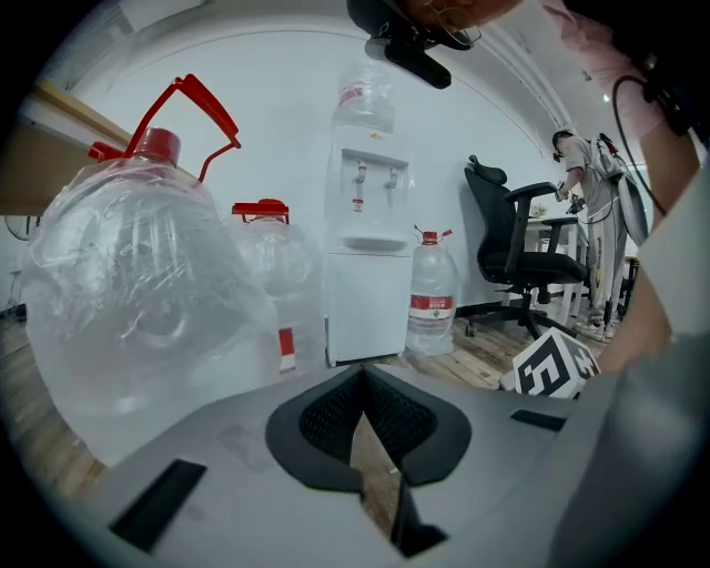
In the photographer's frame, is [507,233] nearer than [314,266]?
No

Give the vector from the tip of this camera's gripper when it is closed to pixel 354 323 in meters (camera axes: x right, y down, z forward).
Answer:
(-0.018, 0.072, 0.416)

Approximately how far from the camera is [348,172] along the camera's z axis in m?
0.460

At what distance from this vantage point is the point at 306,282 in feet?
1.048

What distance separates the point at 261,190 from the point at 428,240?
74.1 centimetres

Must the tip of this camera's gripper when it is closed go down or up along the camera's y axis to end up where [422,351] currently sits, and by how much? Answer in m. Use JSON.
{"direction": "down", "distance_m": 0.214}

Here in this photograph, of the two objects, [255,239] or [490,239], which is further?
[490,239]

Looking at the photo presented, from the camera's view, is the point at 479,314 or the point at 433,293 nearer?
the point at 433,293

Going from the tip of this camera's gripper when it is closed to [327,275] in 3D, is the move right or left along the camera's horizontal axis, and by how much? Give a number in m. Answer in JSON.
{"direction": "left", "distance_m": 0.095}

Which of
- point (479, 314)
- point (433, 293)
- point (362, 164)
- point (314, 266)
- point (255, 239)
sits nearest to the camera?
point (255, 239)

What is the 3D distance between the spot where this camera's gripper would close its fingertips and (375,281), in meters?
0.419

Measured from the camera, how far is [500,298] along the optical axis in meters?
1.129

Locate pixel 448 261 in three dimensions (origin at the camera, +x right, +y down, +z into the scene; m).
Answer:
(0.365, -0.091, 0.622)

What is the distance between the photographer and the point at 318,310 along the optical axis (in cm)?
36.2

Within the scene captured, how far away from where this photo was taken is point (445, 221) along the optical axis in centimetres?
87.8

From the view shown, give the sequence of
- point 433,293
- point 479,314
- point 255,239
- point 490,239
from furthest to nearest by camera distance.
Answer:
point 479,314 > point 490,239 > point 433,293 > point 255,239

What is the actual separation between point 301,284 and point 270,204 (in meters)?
0.153

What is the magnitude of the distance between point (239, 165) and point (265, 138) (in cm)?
17.6

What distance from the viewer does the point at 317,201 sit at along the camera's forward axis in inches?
26.67

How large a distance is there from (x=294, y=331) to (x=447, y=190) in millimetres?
1073

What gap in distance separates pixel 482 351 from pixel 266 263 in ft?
2.756

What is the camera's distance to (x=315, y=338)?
0.361 metres

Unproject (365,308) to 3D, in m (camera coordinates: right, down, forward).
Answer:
(0.025, 0.079, 0.528)

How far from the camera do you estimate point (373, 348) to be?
1.843 ft

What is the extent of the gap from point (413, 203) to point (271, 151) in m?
0.654

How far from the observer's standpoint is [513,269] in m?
0.558

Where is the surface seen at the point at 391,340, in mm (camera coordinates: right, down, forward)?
(120, 201, 577)
